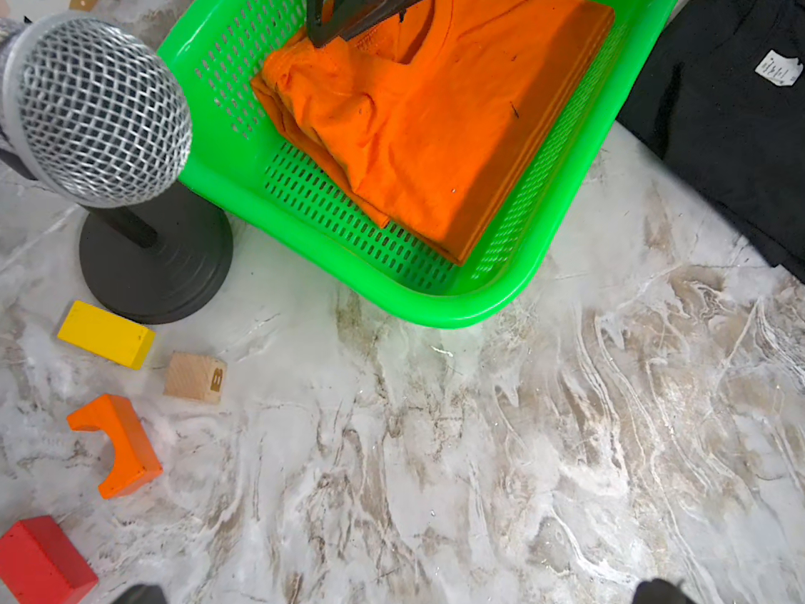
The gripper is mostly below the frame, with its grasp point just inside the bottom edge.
The orange t-shirt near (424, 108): how far in front of the fingers, along the direction the hand points? In mm, please. No need to be exact.
354

Please give the three-axis offset from the jaws to the sparkly silver microphone. In mm, please. No need to be exact. Count right and up and forward as positive.
-96, 84, 84

Is the orange t-shirt on the gripper's right or left side?
right

Determine the vertical component, in the gripper camera image, of the orange t-shirt's offset from the gripper's pointing line. In mm, please. No need to be exact. Use signs: + is up.
64

